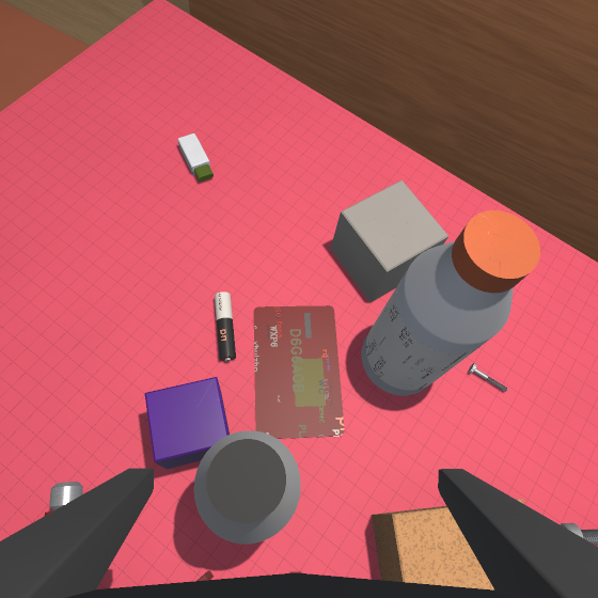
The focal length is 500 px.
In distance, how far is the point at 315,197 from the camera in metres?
0.37

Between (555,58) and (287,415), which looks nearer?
(287,415)

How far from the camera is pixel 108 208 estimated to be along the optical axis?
0.36 meters

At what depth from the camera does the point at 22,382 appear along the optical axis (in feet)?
1.00

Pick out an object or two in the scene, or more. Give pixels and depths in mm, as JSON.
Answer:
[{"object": "battery", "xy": [224, 327], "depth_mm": 317}, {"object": "bottle", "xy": [247, 487], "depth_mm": 188}, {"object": "bolt", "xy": [486, 377], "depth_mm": 323}, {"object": "box", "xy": [426, 549], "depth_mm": 240}, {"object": "card", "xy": [297, 372], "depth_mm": 319}, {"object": "block", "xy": [186, 422], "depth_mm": 262}]

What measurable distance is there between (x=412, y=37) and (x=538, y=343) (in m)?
0.49

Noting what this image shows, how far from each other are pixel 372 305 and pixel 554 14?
1.471 feet

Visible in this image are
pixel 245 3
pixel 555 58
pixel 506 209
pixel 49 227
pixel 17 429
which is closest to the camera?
pixel 17 429

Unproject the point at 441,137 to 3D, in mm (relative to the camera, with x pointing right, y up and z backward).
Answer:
(219, 249, -771)

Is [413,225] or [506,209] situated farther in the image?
[506,209]

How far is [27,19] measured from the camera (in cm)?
42.4

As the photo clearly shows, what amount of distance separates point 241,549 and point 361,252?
0.19 m

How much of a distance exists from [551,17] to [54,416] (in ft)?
2.07

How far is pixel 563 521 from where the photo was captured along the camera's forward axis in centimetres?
29.6

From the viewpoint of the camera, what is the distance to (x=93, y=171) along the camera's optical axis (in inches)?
14.48

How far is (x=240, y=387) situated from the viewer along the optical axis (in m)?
0.31

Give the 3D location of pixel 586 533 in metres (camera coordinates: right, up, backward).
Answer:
(0.164, -0.133, -0.285)

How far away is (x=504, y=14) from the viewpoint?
58.1cm
